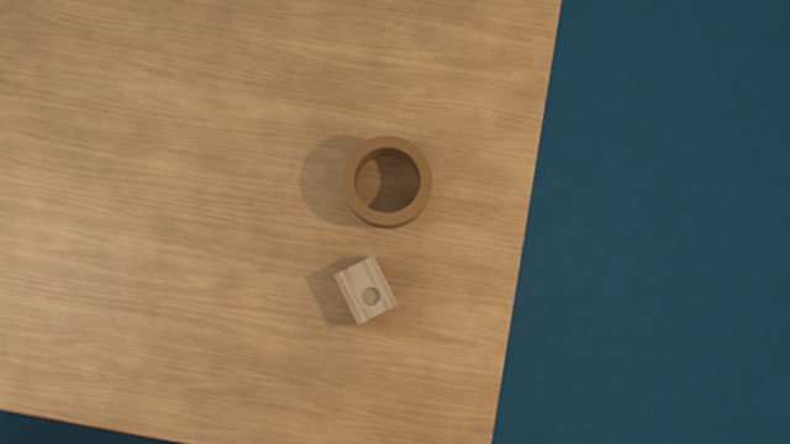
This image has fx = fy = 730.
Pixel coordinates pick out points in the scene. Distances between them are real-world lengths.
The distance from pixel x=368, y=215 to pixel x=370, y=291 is 8.8 centimeters.
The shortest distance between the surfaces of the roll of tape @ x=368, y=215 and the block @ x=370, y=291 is 3.5 centimeters.
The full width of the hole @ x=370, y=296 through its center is 2.1 centimeters.
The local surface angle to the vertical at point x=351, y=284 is 90 degrees.
